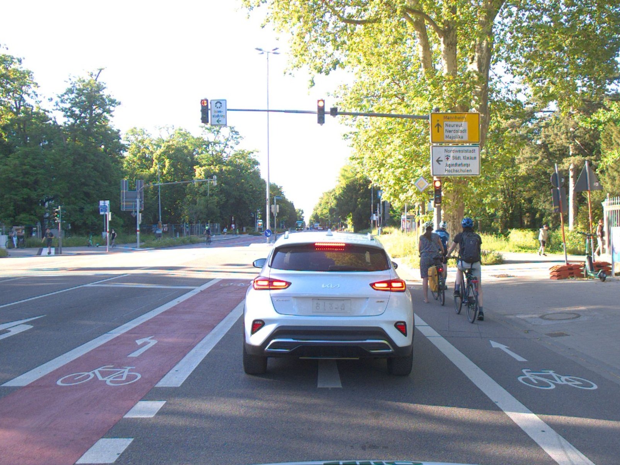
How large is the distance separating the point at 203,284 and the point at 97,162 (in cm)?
5040

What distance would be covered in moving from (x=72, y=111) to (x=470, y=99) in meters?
48.0

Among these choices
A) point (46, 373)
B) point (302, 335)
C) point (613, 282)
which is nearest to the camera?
point (302, 335)

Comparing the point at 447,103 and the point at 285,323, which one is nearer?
the point at 285,323

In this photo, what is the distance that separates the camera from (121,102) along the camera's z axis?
217 ft

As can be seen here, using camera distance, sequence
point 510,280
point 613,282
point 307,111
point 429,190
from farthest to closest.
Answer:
point 429,190 → point 307,111 → point 510,280 → point 613,282

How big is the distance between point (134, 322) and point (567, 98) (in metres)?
23.0

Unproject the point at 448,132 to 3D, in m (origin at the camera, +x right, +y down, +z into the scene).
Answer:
(4.95, -3.41, 22.09)

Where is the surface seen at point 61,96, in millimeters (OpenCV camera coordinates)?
(-24573, -12832, 63061)

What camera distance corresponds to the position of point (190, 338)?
29.3 ft

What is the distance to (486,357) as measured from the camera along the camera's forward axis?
25.2 feet

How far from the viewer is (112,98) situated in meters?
66.3

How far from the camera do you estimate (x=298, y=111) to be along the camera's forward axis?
891 inches

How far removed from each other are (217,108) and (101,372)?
55.7ft

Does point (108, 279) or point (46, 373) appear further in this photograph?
point (108, 279)

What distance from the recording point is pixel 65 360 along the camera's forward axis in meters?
7.47

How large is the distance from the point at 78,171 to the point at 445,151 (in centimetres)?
4785

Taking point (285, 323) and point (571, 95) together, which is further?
point (571, 95)

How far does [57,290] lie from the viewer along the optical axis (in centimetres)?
1569

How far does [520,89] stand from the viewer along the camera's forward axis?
71.4 ft

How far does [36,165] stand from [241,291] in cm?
5110

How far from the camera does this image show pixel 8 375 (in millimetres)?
6717

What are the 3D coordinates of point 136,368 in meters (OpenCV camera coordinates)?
(-1.92, 1.44, 7.03)
